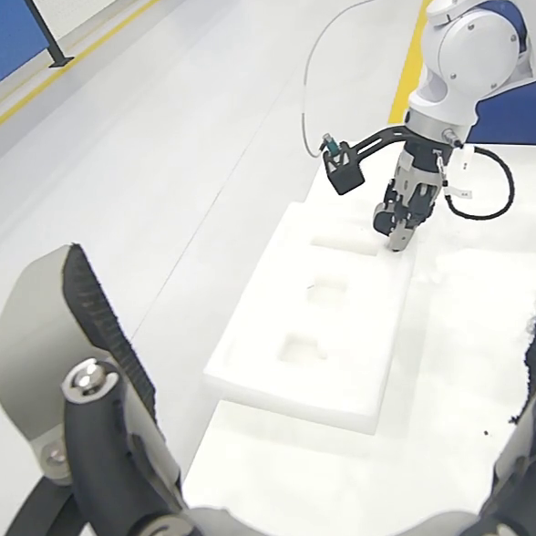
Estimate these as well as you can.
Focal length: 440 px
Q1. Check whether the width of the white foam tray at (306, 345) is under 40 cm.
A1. Yes.

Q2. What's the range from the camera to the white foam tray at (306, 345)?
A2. 52.5 cm.

